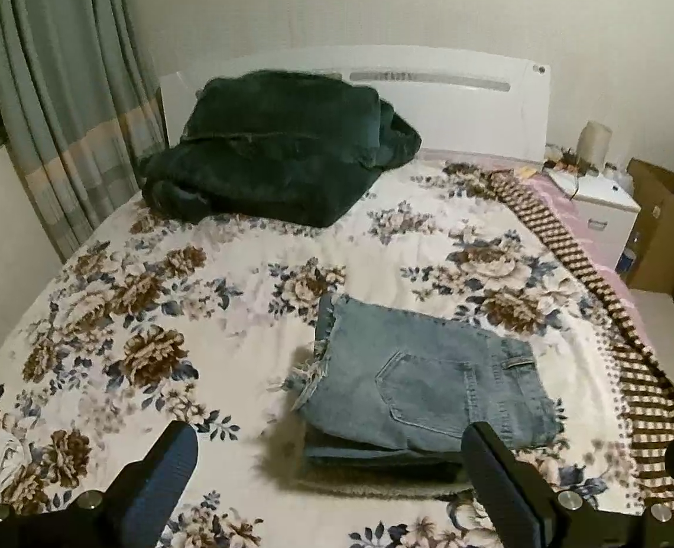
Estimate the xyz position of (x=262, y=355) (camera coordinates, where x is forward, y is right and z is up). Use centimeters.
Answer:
(73.1, -15.5, -16.7)

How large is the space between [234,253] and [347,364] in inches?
25.96

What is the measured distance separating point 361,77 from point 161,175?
980 millimetres

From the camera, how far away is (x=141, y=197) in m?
1.402

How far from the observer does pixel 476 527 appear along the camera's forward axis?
17.03 inches

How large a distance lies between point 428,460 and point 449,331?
199mm

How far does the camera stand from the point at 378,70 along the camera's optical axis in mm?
1481

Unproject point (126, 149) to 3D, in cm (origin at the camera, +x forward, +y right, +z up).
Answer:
(157.4, -106.3, 67.8)

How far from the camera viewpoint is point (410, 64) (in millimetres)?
1445

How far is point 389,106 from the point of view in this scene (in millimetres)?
1495

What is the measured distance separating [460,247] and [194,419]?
80.9 centimetres

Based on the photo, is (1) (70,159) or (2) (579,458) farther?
(1) (70,159)

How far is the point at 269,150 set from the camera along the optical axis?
117.1 centimetres

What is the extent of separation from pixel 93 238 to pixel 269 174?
74.0 centimetres

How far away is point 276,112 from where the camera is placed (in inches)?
49.14

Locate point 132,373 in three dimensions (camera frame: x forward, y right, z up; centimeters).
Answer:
(70.1, -45.9, -21.1)

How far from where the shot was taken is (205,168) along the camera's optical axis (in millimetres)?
1136

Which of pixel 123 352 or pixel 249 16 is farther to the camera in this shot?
pixel 249 16

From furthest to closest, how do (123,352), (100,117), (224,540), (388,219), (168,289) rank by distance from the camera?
(100,117)
(388,219)
(168,289)
(123,352)
(224,540)

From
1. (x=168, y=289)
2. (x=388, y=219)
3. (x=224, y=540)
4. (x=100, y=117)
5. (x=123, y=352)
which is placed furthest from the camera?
(x=100, y=117)

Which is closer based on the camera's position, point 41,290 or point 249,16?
point 41,290

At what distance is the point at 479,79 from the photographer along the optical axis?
4.669 ft

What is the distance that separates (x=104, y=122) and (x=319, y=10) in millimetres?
1125
